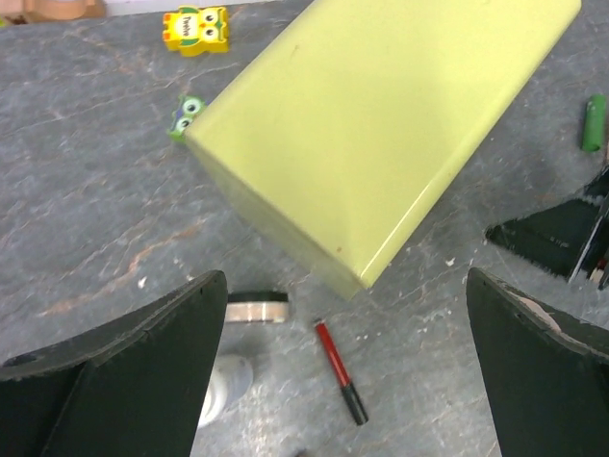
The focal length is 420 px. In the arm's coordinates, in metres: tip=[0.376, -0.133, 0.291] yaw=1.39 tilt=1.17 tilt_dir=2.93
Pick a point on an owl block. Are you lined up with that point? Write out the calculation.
Owl block: pixel (194, 34)
Spot straight below the gripper: (331, 325)
Gap right in the image ≈ -0.154 m
Gap up in the image ≈ 0.318 m
Image right, in the arm's axes = (cos(yaw), sin(yaw)) = (cos(1.39), sin(1.39)) = (0.180, 0.984)
Image up, in the arm's axes = (-sin(yaw), cos(yaw)) = (-0.984, 0.180)
Move = gap right × image right + gap up × image up = -0.154 × (0.180, 0.984) + 0.318 × (-0.984, 0.180) = (-0.341, -0.094) m
Target = tip + move = (0.376, -0.133) + (-0.341, -0.094) = (0.035, -0.227) m
Distance to move = √((-0.341)² + (-0.094)²) = 0.354 m
Lined up (within 0.02 m)? 0.354 ≥ 0.02, so no
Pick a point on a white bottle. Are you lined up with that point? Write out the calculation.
White bottle: pixel (231, 375)
Spot straight below the gripper: (331, 325)
Gap right in the image ≈ -0.078 m
Gap up in the image ≈ -0.042 m
Image right, in the arm's axes = (cos(yaw), sin(yaw)) = (cos(1.39), sin(1.39)) = (0.180, 0.984)
Image up, in the arm's axes = (-sin(yaw), cos(yaw)) = (-0.984, 0.180)
Move = gap right × image right + gap up × image up = -0.078 × (0.180, 0.984) + (-0.042) × (-0.984, 0.180) = (0.027, -0.084) m
Target = tip + move = (0.376, -0.133) + (0.027, -0.084) = (0.403, -0.217) m
Distance to move = √(0.027² + (-0.084)²) = 0.088 m
Lined up (within 0.02 m)? 0.088 ≥ 0.02, so no
